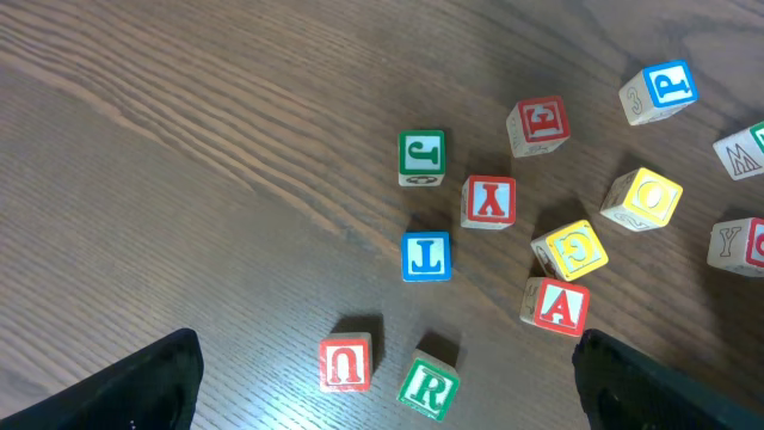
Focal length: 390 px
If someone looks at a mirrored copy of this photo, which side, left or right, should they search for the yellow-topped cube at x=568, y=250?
Left
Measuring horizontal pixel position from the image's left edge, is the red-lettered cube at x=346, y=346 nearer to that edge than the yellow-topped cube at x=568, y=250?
Yes
